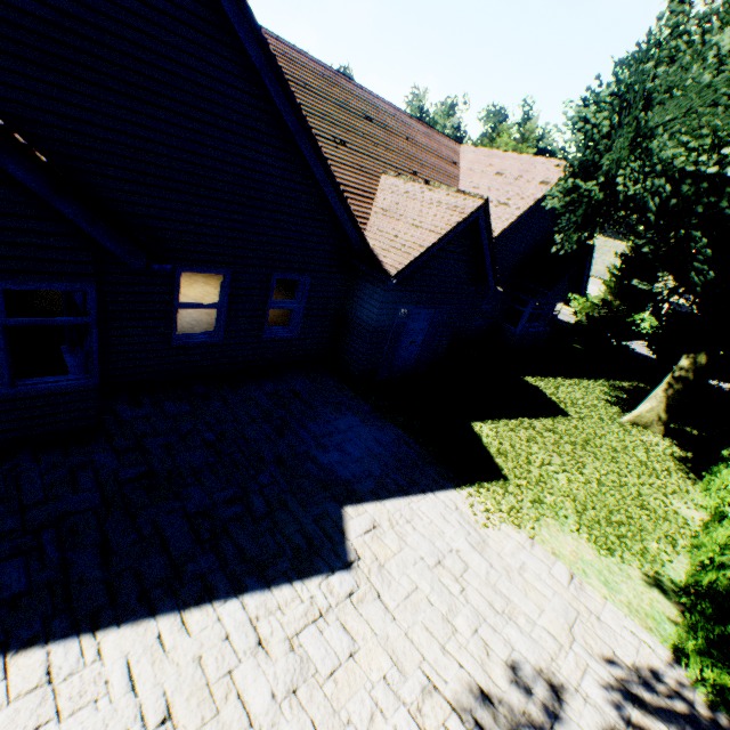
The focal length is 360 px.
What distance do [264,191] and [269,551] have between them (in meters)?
6.33

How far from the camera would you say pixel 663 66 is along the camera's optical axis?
10.6 m

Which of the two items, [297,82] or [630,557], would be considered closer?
[630,557]

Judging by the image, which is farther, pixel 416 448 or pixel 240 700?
pixel 416 448

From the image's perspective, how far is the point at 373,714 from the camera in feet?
12.4

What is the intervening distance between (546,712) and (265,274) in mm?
8285

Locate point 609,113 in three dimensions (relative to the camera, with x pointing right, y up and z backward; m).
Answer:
(7.56, 7.77, -11.27)

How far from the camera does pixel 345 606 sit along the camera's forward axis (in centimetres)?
466

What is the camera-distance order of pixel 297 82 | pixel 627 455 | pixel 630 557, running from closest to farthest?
pixel 630 557 < pixel 297 82 < pixel 627 455

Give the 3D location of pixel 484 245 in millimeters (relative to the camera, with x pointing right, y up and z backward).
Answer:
(3324, 3324, -10180)

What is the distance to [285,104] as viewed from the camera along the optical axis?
245 inches

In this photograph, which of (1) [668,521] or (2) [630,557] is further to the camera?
(1) [668,521]

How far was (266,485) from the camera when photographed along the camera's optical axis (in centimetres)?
606

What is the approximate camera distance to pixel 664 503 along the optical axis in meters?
8.90

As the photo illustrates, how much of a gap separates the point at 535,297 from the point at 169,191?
48.3 feet

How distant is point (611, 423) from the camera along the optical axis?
12609 millimetres

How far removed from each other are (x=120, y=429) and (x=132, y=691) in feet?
13.1

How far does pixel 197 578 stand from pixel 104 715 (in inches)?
53.2

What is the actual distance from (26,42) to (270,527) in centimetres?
687

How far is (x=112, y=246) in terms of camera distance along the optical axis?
14.8ft

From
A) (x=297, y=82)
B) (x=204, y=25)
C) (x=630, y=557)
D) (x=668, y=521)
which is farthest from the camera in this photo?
(x=297, y=82)

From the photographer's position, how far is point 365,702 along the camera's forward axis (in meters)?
3.85

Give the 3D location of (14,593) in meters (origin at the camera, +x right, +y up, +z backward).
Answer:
(-3.69, -2.41, -3.84)
